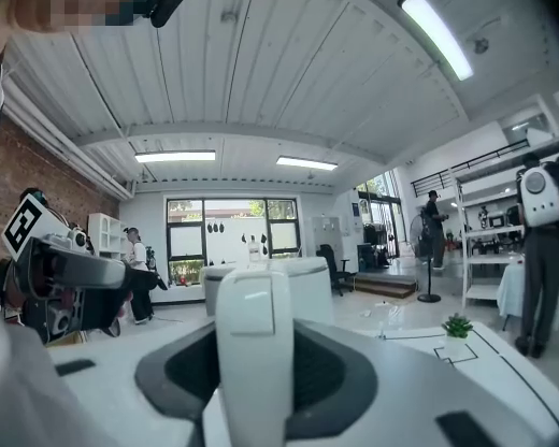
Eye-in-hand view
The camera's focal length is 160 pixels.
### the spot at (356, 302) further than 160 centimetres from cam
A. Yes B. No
A

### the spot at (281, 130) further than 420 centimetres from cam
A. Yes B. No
B

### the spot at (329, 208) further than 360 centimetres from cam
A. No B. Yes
B

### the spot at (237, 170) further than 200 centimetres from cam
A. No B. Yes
B

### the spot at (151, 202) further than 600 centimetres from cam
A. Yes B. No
B

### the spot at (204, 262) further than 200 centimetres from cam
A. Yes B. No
A

